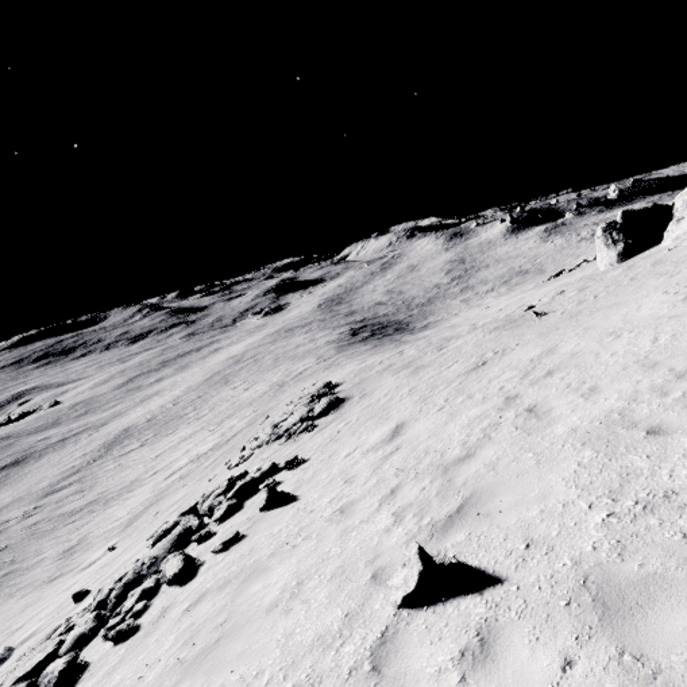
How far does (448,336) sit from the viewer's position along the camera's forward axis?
88.3ft

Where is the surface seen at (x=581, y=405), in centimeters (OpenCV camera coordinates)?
(421, 113, 792)

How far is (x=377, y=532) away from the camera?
6.97m

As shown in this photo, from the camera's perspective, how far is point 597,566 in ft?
13.8

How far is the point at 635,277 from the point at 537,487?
15.2 metres

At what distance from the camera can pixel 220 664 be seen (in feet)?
18.6

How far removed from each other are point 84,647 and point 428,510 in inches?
353

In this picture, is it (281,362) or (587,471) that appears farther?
(281,362)

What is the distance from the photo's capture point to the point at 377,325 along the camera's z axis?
189ft

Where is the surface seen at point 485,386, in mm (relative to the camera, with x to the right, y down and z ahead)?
(3839, 1214, 12022)

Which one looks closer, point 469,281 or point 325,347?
point 325,347

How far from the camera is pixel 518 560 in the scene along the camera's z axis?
4788mm

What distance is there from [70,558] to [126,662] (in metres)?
17.1

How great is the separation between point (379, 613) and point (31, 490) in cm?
4117

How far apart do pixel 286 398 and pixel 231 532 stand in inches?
776

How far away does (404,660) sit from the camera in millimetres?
4241

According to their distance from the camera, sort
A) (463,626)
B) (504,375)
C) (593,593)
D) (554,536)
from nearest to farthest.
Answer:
(593,593) → (463,626) → (554,536) → (504,375)

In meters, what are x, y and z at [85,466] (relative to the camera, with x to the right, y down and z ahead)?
(-22.90, 10.96, 36.82)

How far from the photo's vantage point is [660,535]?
4.23 m

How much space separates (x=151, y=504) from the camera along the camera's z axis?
2300cm

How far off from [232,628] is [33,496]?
118 ft

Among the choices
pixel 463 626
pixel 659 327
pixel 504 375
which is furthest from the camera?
pixel 504 375

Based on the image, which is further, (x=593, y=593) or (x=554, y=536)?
(x=554, y=536)
